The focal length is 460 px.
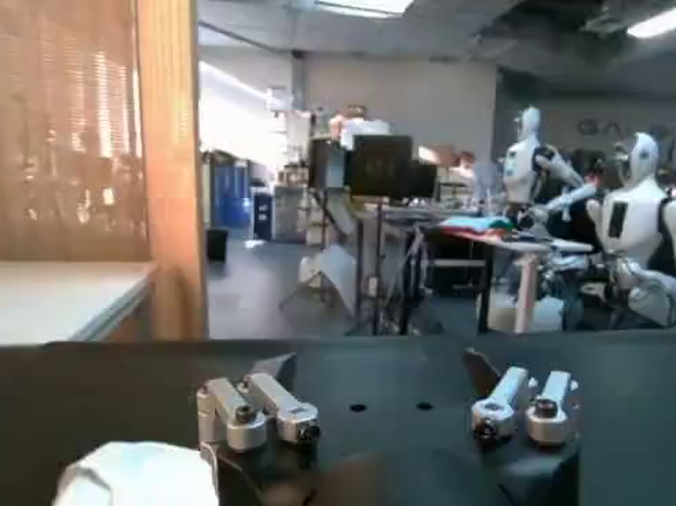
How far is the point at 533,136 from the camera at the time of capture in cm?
302.3

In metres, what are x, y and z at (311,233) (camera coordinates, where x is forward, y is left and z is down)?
(5.735, 0.320, -0.251)

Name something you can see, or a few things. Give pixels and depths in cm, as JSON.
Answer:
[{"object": "T-shirt", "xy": [136, 477], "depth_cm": 34.1}]

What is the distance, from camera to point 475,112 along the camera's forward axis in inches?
214.69

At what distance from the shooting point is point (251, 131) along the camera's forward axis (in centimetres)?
536.0

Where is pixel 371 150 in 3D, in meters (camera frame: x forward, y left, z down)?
(2.554, -0.188, -0.577)

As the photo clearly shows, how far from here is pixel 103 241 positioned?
1.387 m

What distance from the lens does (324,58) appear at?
5.216 metres

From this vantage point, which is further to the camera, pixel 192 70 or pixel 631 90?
pixel 631 90

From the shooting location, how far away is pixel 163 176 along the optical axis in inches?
48.50

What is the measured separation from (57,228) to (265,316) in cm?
210.0

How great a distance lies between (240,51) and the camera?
204.14 inches

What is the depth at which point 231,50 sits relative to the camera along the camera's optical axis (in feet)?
16.972

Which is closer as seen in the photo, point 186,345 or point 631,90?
point 186,345

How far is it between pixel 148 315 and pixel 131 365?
2.256ft

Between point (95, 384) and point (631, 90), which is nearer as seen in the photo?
point (95, 384)

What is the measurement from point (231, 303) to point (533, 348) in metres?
3.225

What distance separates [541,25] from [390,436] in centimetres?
591.4
